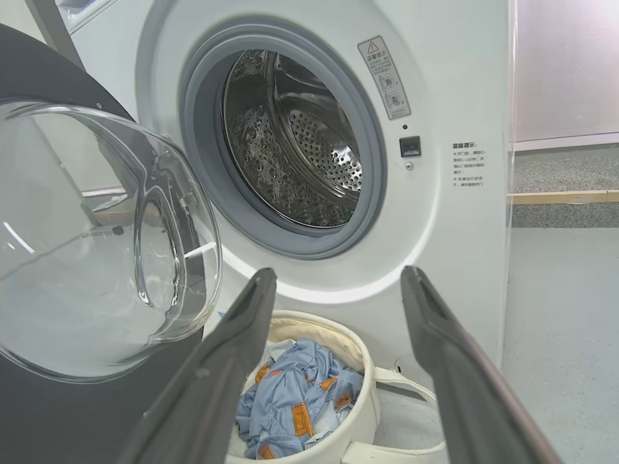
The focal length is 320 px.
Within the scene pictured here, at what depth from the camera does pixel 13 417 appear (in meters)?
0.246

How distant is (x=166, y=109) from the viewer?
0.508m

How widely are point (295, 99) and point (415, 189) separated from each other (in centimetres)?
48.8

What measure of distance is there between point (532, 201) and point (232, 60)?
0.887m

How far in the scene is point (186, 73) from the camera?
0.447 m

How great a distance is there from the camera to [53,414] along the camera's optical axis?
0.273m

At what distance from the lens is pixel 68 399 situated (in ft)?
0.939

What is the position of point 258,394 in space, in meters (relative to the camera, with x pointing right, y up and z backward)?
(-0.073, -0.231, -0.457)

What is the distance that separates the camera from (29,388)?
0.852 feet

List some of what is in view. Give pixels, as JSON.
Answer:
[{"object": "glass bowl", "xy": [57, 239]}]

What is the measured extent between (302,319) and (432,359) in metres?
0.521

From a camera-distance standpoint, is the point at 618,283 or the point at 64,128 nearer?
the point at 64,128

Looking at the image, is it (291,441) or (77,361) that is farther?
(291,441)

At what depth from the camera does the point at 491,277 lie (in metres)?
0.361

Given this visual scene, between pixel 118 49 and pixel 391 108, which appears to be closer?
pixel 391 108

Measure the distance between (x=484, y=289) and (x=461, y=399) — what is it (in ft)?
1.203

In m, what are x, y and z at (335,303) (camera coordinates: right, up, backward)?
(0.042, -0.119, -0.529)

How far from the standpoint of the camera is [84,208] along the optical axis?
32.6 centimetres
